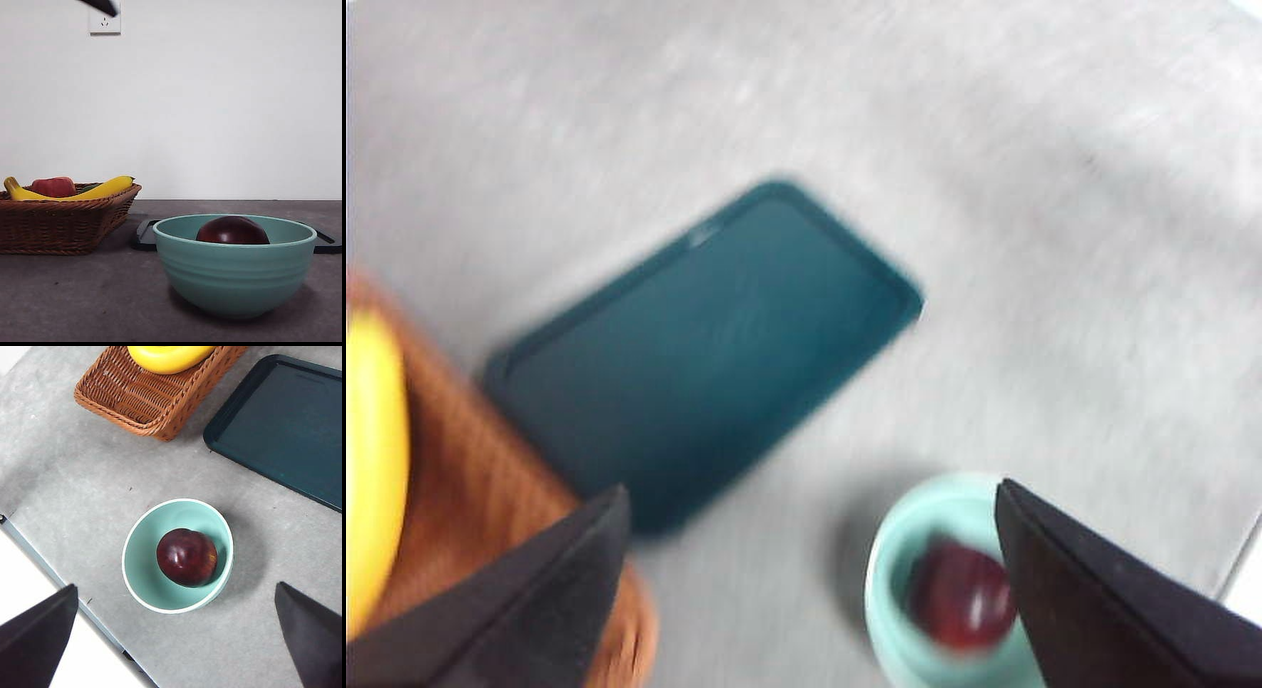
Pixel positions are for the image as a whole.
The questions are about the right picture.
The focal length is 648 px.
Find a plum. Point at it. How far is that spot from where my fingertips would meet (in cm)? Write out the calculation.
Where the fingertips would meet: pixel (820, 500), depth ≈ 12.3 cm
Plum: pixel (965, 594), depth ≈ 33.6 cm
Forward = object depth - fingertip depth = 33.6 - 12.3 = 21.3 cm
Right of the fingertips ≈ 7.6 cm
Down from the fingertips ≈ 9.9 cm
Straight-line distance = √(forward² + right² + down²) = √(21.3² + 7.6² + 9.9²) = 24.7 cm
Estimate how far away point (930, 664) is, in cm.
36.6
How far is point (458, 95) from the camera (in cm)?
50.2
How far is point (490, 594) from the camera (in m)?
0.084
